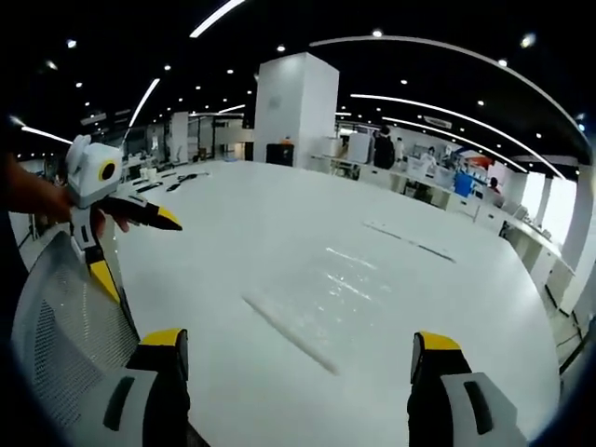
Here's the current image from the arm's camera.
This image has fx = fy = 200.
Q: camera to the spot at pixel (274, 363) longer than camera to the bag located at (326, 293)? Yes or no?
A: no
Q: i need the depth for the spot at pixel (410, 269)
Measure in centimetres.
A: 37.0 centimetres
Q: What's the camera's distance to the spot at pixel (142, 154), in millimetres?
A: 3712 millimetres
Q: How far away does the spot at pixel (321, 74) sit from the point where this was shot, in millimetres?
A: 2196 millimetres
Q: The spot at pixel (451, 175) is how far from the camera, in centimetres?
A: 177.0 centimetres
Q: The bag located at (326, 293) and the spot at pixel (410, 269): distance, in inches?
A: 8.2 inches
